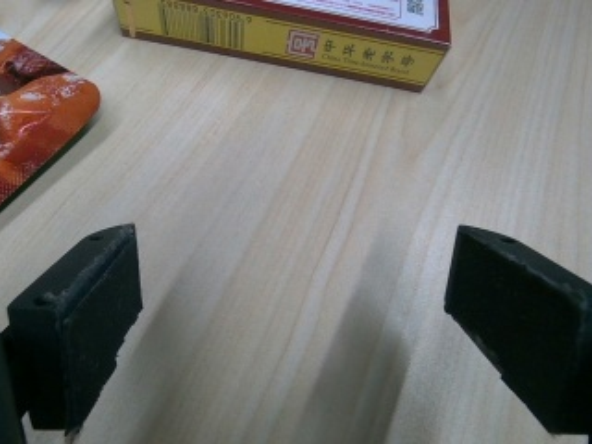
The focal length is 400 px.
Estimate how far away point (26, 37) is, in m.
0.154
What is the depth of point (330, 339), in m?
0.115
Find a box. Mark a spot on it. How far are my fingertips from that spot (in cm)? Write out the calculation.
Where the fingertips would meet: pixel (293, 248), depth ≈ 11.4 cm
Box: pixel (302, 28), depth ≈ 14.3 cm
Ahead = object depth - fingertip depth = 14.3 - 11.4 = 2.9 cm
Right of the fingertips ≈ 0.6 cm
Down from the fingertips ≈ -7.7 cm
Total distance = sqrt(ahead^2 + right^2 + down^2) = sqrt(2.9^2 + 0.6^2 + (-7.7)^2) = 8.2 cm
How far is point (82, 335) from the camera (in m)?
0.065
